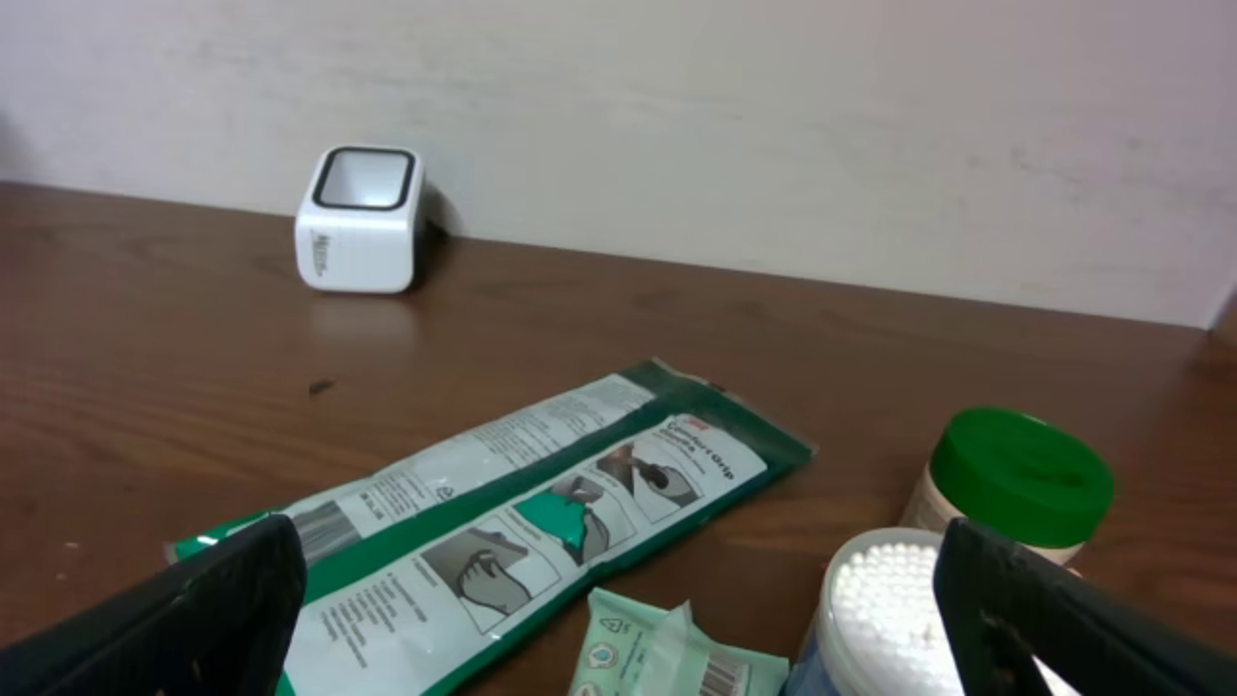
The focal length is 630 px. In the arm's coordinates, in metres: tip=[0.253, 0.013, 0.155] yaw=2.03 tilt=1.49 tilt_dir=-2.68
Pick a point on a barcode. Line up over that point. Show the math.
Barcode: pixel (323, 524)
Spot straight below the gripper: below the picture
Offset right in the picture ~ -0.125 m
Offset up in the picture ~ 0.141 m
Picture right, in the arm's axes = (cos(yaw), sin(yaw)) = (cos(2.03), sin(2.03)) = (-0.443, 0.896)
Picture up, in the arm's axes = (-sin(yaw), cos(yaw)) = (-0.896, -0.443)
Move = offset right * picture right + offset up * picture up = -0.125 * (-0.443, 0.896) + 0.141 * (-0.896, -0.443) = (-0.071, -0.174) m
New position = tip + move = (0.253, 0.013) + (-0.071, -0.174) = (0.182, -0.161) m
Length of the move = sqrt((-0.071)**2 + (-0.174)**2) = 0.188 m
Lined up already (within 0.02 m)? 0.188 >= 0.02, so no
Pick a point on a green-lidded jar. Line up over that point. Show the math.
Green-lidded jar: pixel (1015, 476)
Spot straight below the gripper: below the picture
Offset right in the picture ~ 0.170 m
Offset up in the picture ~ 0.134 m
Picture right, in the arm's axes = (cos(yaw), sin(yaw)) = (cos(2.03), sin(2.03)) = (-0.443, 0.896)
Picture up, in the arm's axes = (-sin(yaw), cos(yaw)) = (-0.896, -0.443)
Move = offset right * picture right + offset up * picture up = 0.170 * (-0.443, 0.896) + 0.134 * (-0.896, -0.443) = (-0.195, 0.093) m
New position = tip + move = (0.253, 0.013) + (-0.195, 0.093) = (0.058, 0.106) m
Length of the move = sqrt((-0.195)**2 + 0.093**2) = 0.216 m
Lined up already (within 0.02 m)? 0.216 >= 0.02, so no
